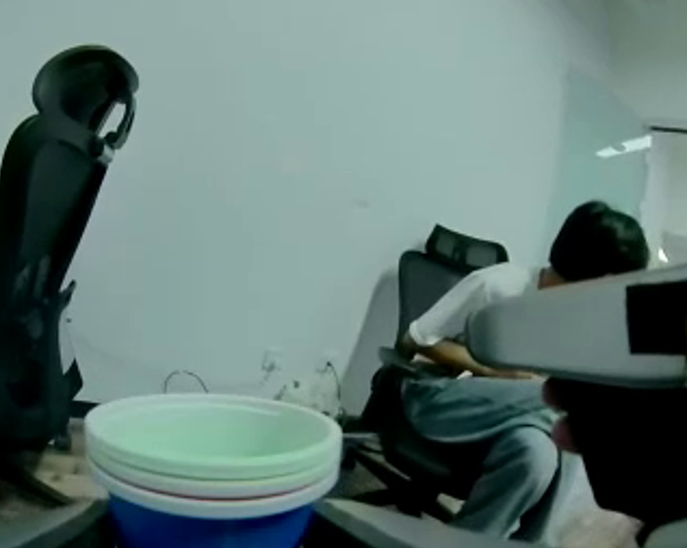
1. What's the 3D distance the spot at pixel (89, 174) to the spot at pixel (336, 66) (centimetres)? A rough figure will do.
approx. 100 centimetres
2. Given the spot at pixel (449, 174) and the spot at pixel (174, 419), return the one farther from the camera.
the spot at pixel (449, 174)
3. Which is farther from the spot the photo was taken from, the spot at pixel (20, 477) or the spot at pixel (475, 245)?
the spot at pixel (475, 245)
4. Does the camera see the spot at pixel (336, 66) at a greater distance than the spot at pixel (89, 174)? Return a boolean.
true
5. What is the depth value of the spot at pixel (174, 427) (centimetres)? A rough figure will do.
approx. 8 centimetres
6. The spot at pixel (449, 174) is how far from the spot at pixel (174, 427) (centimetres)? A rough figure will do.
approx. 165 centimetres
